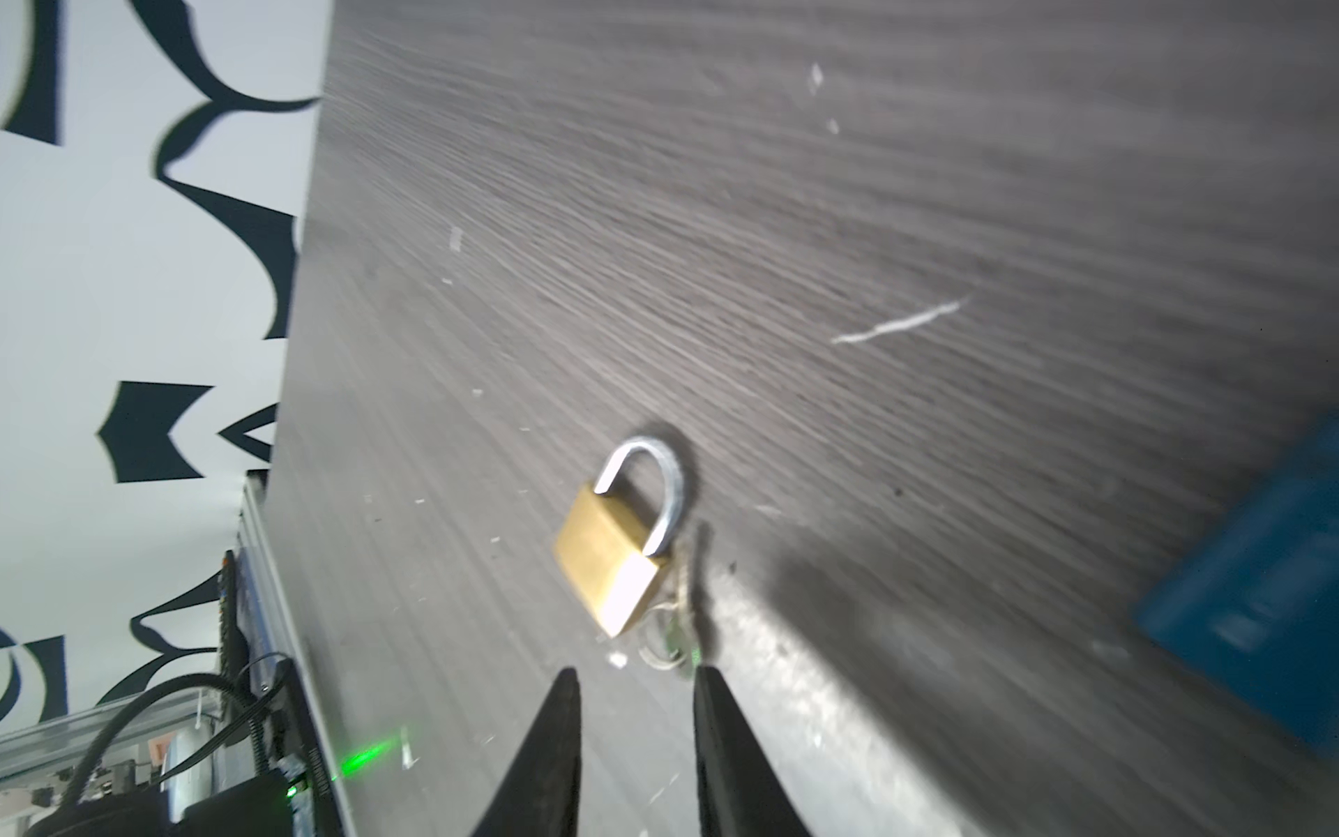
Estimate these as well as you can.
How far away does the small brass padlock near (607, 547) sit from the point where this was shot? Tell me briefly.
Approximately 14 cm.

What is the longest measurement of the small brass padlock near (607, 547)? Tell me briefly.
It's 5 cm long.

